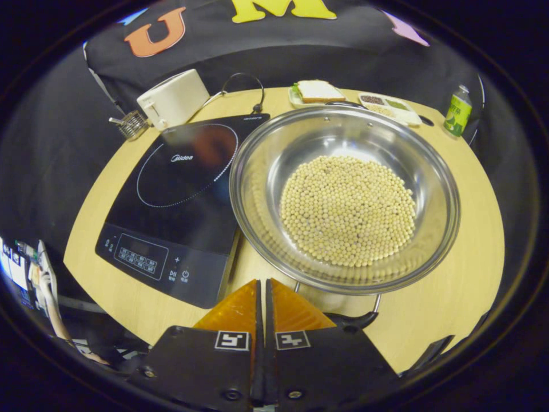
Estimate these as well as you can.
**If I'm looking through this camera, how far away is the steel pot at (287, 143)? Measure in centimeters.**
Approximately 26 cm

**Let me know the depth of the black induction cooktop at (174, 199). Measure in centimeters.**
Approximately 23 cm

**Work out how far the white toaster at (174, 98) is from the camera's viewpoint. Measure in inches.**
Approximately 14 in

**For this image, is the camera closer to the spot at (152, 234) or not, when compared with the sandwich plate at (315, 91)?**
Yep

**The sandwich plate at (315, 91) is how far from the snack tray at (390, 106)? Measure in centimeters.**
Approximately 21 cm

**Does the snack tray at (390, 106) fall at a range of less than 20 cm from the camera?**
Nope

